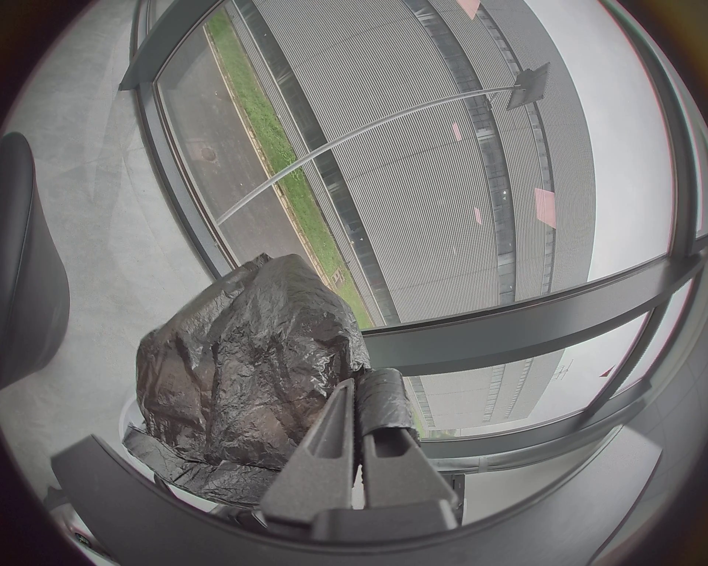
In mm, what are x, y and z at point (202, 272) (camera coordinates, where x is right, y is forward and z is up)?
(-570, 609, 42)

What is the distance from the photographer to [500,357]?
43.6 cm

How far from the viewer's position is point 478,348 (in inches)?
18.73

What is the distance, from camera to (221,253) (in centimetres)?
65.1

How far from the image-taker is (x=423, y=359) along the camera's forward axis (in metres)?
0.529

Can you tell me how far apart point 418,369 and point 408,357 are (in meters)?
0.046

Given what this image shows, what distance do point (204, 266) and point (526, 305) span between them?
45.61 inches

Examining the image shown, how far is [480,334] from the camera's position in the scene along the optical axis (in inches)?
19.99

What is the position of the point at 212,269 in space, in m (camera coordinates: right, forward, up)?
(-0.543, 0.635, 0.056)

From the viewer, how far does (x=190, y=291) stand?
1.813ft

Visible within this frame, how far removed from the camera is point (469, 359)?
1.531ft

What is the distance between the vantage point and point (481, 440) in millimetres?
1189

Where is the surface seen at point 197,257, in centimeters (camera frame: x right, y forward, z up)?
(-58.9, 59.7, 9.9)

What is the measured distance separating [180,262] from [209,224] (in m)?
0.183

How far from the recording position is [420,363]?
20.52 inches

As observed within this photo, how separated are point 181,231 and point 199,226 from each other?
73 millimetres
